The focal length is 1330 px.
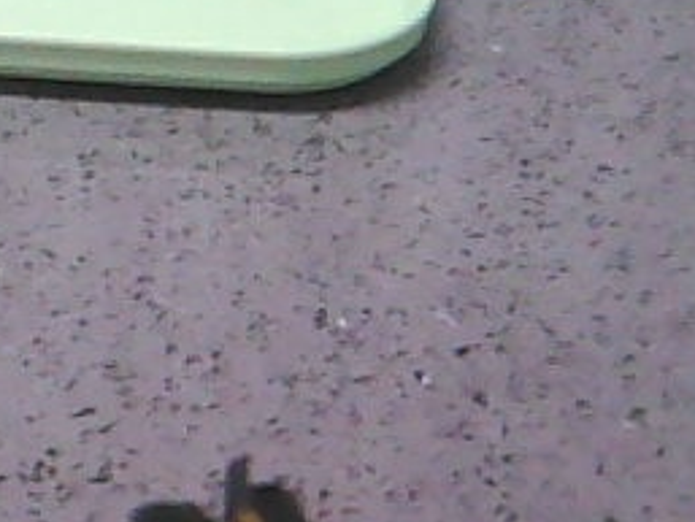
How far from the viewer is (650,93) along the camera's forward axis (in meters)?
0.293

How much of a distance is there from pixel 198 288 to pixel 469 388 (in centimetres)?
4.9

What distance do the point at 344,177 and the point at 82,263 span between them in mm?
56

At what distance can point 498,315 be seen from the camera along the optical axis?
0.743ft

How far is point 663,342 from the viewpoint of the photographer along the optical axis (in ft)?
0.736

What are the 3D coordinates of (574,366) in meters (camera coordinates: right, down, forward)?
(0.036, 0.017, 0.218)

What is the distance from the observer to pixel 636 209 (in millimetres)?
255

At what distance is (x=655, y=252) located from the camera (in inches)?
9.63

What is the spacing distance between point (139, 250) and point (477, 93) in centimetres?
9.1

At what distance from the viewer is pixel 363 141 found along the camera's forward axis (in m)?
0.268

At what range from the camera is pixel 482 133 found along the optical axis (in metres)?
0.274

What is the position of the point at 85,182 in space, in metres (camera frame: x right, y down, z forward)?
(-0.050, -0.015, 0.248)

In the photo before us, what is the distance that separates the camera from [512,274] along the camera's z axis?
23.6cm

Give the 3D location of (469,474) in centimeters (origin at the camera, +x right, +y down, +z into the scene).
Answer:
(1.7, 3.1, 19.6)

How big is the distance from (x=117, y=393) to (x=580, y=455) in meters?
0.069

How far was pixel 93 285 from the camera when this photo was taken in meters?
0.224

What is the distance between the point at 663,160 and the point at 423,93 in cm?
5.1

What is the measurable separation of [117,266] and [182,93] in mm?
62
